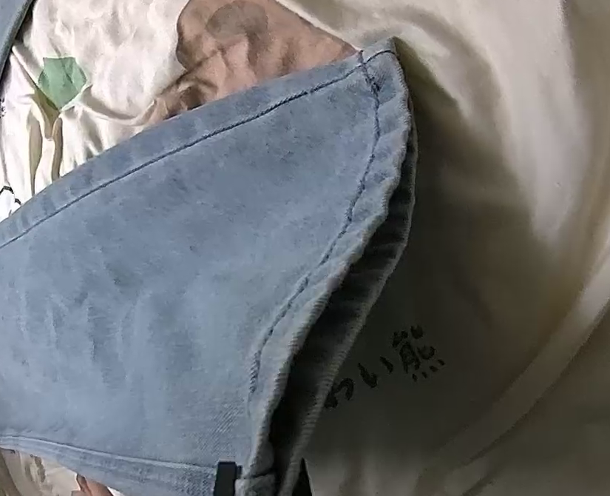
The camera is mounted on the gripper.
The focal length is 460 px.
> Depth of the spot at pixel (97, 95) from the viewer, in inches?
Approx. 10.5 inches
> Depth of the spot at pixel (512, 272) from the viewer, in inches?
Approx. 6.4 inches
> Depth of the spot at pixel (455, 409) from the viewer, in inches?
Approx. 6.9 inches
